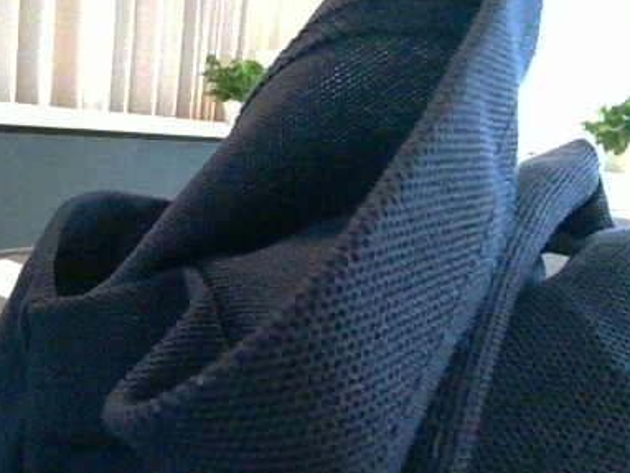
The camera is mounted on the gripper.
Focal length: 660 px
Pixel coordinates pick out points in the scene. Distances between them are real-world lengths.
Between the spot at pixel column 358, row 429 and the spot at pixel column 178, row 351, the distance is 24 mm.
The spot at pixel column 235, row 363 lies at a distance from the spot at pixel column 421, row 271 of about 20 mm.
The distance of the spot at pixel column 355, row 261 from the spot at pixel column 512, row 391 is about 26 mm.
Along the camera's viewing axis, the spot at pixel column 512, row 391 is 74 mm out.
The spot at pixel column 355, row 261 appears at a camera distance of 62 mm.
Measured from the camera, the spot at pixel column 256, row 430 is 60 mm away.
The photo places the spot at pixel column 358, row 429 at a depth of 61 mm.
